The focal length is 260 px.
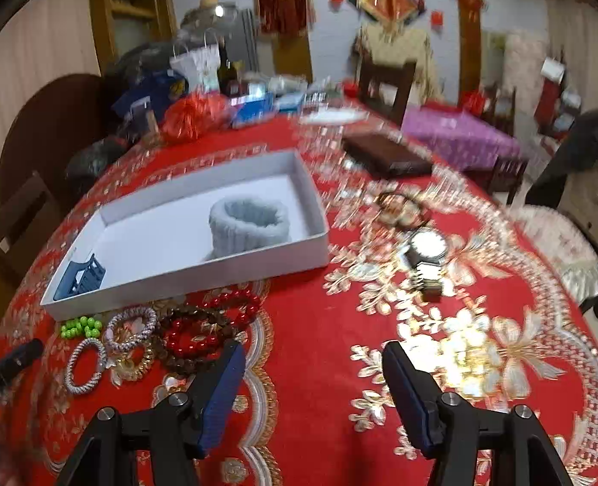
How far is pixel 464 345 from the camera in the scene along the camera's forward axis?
0.15 meters

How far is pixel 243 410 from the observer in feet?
0.44

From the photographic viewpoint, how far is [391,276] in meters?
0.20

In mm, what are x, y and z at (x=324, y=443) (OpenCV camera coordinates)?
(13, 110, 115)

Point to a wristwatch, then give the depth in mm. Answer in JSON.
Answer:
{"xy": [427, 253], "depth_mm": 203}

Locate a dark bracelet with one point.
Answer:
(402, 208)

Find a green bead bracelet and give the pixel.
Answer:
[81, 326]

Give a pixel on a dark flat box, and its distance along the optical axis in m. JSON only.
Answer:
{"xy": [387, 155], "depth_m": 0.355}

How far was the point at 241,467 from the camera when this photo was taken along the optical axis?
0.11 meters

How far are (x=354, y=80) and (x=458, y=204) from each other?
2794 mm

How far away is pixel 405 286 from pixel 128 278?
27.8cm

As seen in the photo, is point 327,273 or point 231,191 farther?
point 231,191

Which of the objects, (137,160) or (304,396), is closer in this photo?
(304,396)

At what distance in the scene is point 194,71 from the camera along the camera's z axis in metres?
0.88

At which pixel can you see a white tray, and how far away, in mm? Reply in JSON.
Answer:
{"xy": [187, 281], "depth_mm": 205}

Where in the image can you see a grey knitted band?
[249, 227]

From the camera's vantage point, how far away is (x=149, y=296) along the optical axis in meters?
0.21

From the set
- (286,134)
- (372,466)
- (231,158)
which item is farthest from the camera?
(286,134)

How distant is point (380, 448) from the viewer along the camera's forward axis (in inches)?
4.21

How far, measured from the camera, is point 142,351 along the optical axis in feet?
0.57

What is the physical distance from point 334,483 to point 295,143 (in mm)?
509

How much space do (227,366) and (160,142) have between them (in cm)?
89.1

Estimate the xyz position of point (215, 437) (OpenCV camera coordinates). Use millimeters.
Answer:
(-28, 62, 66)
